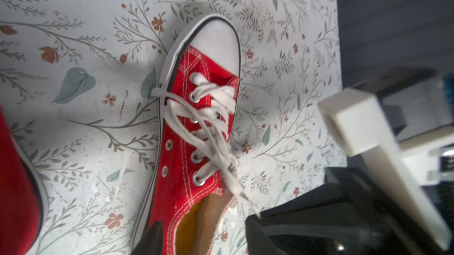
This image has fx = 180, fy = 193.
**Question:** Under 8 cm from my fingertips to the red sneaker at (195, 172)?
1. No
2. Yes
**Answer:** 2. Yes

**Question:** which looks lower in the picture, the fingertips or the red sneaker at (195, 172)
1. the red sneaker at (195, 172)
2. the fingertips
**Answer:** 2. the fingertips

